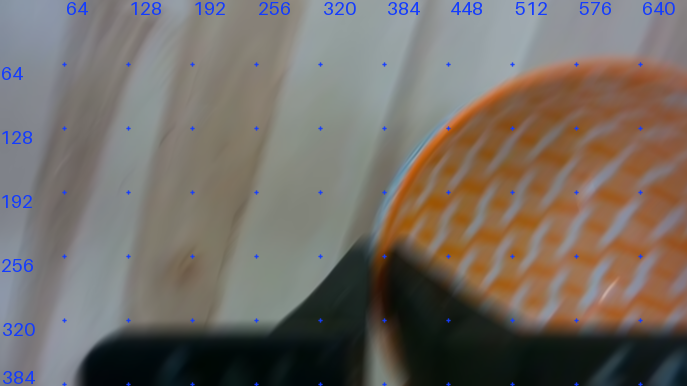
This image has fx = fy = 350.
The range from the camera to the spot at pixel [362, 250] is 99 mm.
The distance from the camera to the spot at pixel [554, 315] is 141 mm.
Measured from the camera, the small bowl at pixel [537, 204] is 138 mm away.
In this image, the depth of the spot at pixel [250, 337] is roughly 35 mm.
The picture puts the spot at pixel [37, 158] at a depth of 142 mm.
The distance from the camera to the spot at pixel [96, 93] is 139 mm.
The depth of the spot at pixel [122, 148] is 143 mm.
